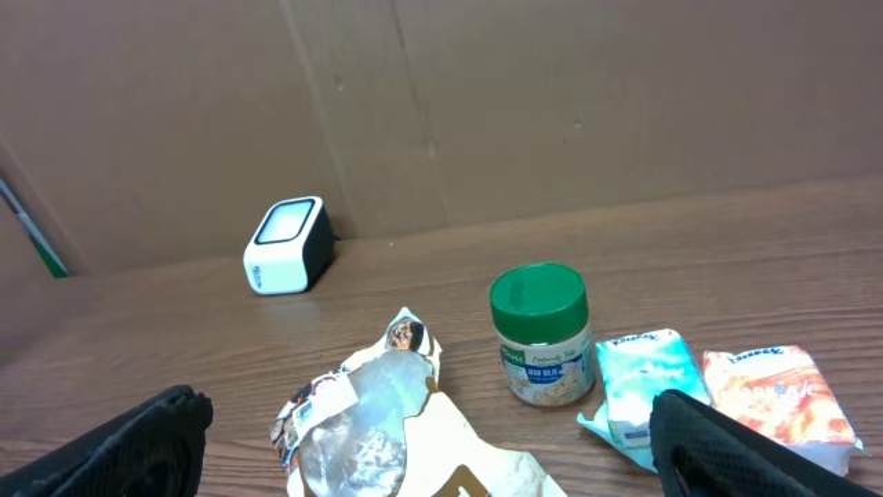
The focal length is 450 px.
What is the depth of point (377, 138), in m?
0.623
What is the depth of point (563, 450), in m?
0.286
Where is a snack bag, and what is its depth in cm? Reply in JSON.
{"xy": [767, 387], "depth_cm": 23.2}
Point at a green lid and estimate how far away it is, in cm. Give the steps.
Pixel: (538, 294)
Opposite edges: (491, 303), (587, 303)
Span in the image = 587 - 491 = 96 px
True span ~ 6.2 cm
Depth = focal length * true span / span in the image = 450 * 6.2 / 96 = 29.1 cm
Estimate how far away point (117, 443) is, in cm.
6.9
